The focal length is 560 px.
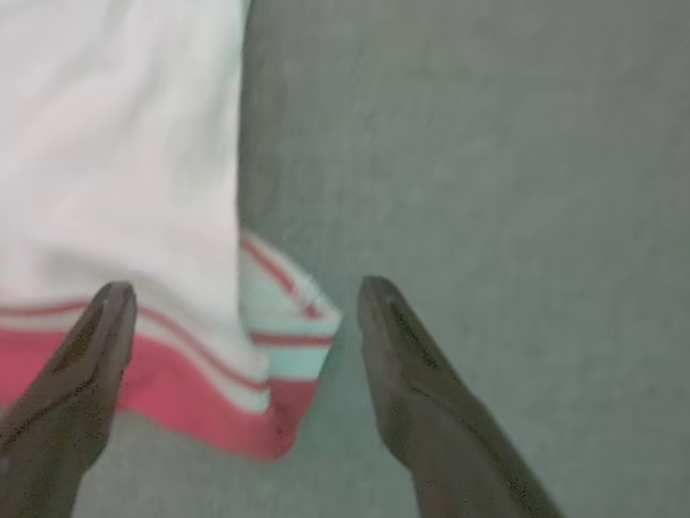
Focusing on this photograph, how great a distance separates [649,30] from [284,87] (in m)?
0.096

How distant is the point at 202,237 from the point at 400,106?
6.5 cm

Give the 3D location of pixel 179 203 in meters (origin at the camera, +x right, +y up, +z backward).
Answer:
(-0.040, 0.014, -0.133)

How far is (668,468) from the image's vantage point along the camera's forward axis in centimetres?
17.7

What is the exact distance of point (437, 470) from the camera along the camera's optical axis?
0.080 meters

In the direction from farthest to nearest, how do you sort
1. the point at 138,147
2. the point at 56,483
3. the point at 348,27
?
the point at 348,27 > the point at 138,147 > the point at 56,483

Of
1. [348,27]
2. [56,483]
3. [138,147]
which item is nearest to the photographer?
[56,483]

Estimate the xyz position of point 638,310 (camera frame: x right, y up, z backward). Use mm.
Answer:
(78, -14, -169)

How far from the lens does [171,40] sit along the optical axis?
5.13 inches

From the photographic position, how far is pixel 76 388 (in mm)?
75

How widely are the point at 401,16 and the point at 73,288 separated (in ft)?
0.368

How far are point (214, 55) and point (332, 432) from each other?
0.365ft

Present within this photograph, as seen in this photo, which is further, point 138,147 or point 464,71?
point 464,71

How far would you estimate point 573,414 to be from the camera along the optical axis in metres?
0.173

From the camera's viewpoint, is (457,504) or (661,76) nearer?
(457,504)

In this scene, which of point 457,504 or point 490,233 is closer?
point 457,504

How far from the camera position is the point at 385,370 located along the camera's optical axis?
0.091 meters

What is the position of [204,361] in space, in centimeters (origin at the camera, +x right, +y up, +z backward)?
(-3.5, -2.6, -13.6)

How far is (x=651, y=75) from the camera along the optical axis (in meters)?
0.161

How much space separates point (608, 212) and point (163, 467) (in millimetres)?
148

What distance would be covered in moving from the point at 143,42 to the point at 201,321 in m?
0.070

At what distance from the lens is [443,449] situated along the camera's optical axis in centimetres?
7.9

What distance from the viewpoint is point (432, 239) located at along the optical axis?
16.2cm
